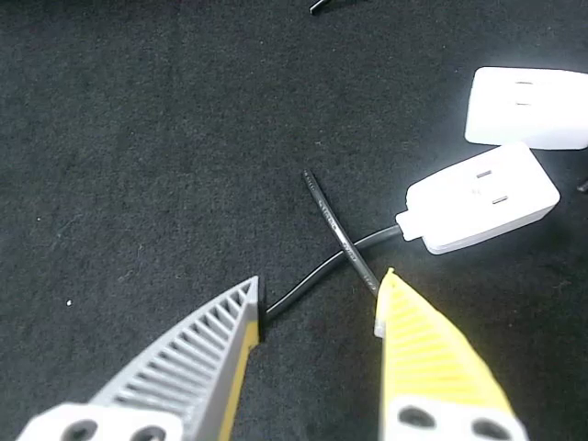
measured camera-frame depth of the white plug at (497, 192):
6.2in
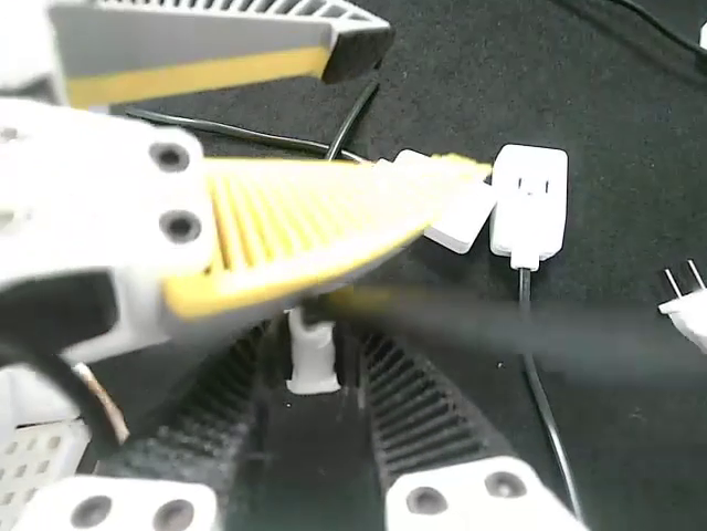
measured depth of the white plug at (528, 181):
9.0in
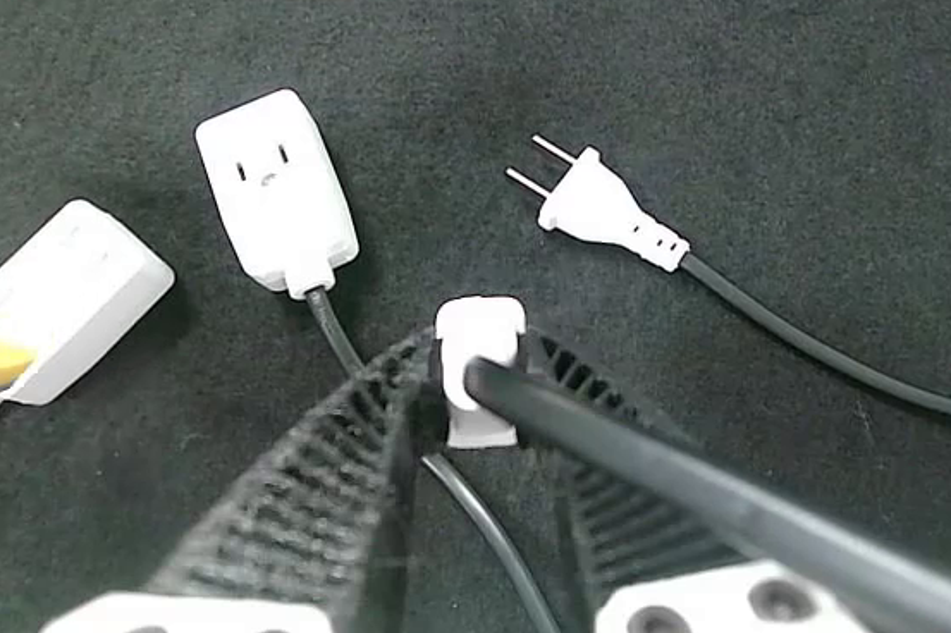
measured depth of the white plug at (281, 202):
8.1in
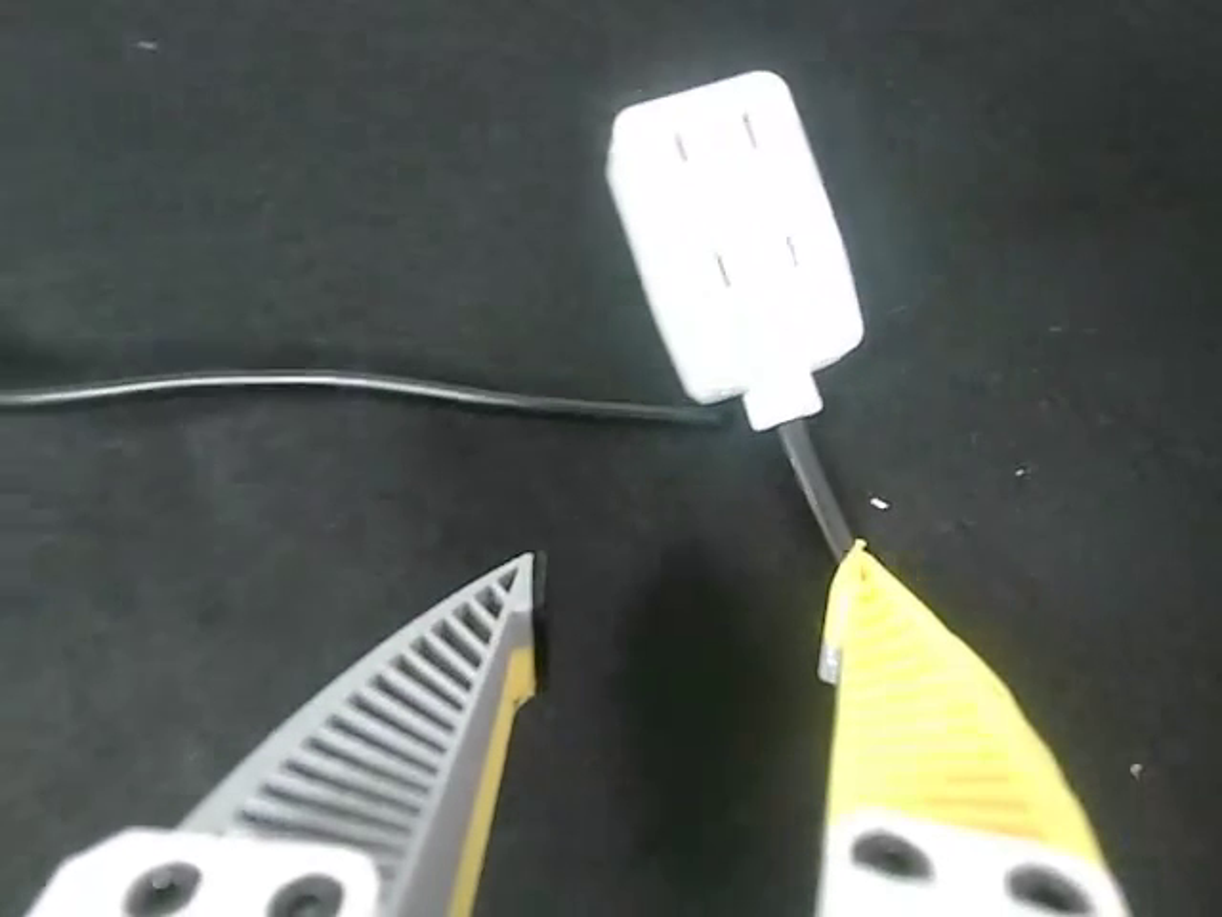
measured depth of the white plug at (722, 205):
5.3in
